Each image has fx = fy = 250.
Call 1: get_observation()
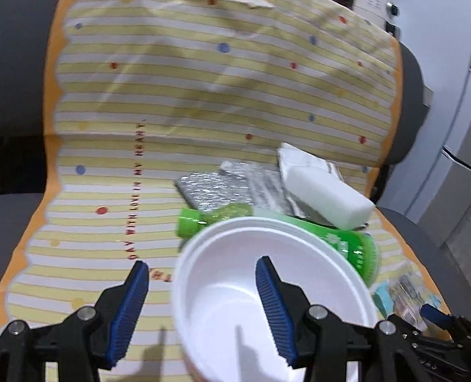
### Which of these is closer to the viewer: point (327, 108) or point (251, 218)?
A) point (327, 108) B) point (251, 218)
B)

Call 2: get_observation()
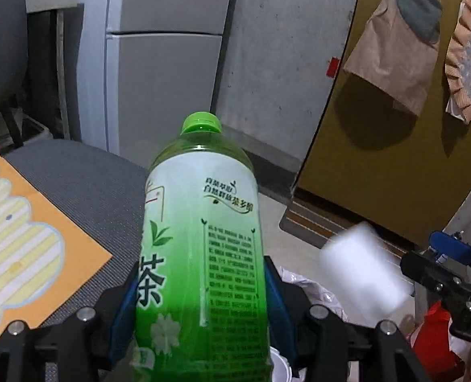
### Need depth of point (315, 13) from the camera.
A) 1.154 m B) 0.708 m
B)

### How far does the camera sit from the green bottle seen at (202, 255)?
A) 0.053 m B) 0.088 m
B)

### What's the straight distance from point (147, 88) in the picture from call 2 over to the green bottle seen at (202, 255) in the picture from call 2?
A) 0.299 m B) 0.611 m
B)

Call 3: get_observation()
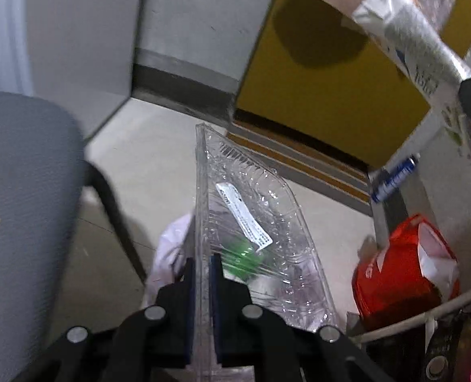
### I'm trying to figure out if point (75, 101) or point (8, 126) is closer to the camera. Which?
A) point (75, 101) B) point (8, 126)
B)

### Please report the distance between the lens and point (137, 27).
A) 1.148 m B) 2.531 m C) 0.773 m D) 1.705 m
C)

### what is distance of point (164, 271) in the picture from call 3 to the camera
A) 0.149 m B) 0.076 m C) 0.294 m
C)

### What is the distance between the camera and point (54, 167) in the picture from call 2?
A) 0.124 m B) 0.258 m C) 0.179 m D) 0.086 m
B)

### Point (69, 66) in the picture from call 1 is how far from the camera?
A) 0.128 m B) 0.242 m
B)

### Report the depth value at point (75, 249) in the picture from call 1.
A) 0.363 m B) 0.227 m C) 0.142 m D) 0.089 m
B)

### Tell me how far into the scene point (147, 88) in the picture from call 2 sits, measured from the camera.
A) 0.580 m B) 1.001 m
A)

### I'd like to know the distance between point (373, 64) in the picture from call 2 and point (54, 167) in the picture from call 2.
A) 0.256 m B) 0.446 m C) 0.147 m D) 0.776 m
D)

